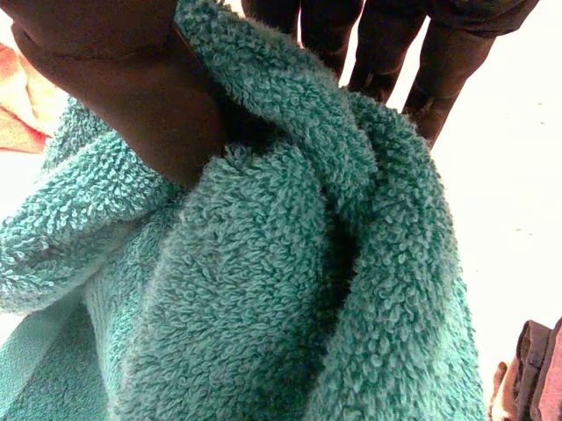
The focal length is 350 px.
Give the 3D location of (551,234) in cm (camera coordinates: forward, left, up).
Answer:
(51.7, -41.2, -4.1)

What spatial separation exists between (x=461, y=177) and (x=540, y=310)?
0.796 feet

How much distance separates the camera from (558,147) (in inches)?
19.37

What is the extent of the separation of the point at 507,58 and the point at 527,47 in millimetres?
25

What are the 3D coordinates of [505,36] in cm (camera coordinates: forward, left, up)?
(49.6, -32.9, 24.8)

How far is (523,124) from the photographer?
1.662 ft

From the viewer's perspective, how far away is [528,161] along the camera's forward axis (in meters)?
0.513

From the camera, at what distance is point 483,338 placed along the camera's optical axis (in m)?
0.414

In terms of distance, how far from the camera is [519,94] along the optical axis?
0.502 meters

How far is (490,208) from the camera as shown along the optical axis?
54.9cm

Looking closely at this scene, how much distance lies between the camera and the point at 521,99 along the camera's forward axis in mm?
502

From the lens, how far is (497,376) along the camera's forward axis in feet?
1.116

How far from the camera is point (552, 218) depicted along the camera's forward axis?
20.16 inches

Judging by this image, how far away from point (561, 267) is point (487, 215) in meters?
0.125

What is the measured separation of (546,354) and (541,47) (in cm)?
43.4

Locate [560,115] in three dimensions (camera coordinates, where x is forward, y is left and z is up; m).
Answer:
(0.484, -0.400, 0.131)

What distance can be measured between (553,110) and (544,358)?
389 millimetres

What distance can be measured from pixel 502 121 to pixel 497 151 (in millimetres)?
45
